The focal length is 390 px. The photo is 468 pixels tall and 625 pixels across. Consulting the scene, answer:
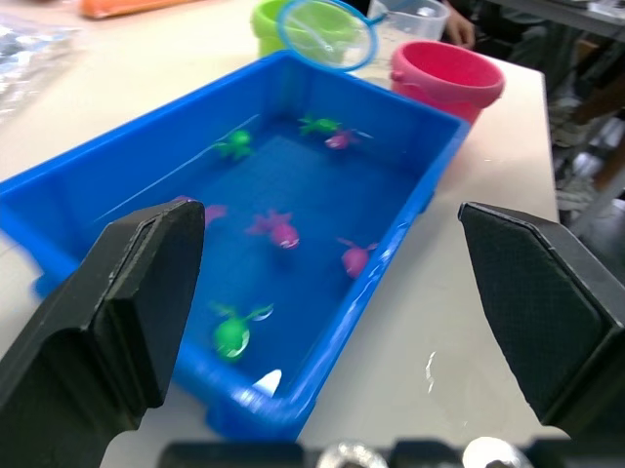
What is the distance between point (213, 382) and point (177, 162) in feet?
0.635

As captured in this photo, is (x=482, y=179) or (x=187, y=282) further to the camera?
(x=482, y=179)

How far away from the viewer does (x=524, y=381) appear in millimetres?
74

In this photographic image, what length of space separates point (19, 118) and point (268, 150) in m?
0.238

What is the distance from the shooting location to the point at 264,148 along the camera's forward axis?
14.37 inches

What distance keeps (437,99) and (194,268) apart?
0.331 metres

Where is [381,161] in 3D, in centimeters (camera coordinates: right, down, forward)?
(6.8, -6.6, 36.8)

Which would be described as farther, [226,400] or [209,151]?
[209,151]

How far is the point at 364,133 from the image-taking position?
1.199ft

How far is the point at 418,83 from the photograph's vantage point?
0.357 meters

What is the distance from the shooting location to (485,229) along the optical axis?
0.088 meters

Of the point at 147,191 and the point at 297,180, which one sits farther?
the point at 297,180

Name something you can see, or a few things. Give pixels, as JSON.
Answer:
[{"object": "clear cup", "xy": [415, 16]}]

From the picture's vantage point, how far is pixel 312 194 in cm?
33.4

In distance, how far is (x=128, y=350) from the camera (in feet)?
0.204

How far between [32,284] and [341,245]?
0.654 feet

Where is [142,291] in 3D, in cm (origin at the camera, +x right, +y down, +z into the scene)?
(-2.6, 1.0, 6.0)

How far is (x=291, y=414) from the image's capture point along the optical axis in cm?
13.6
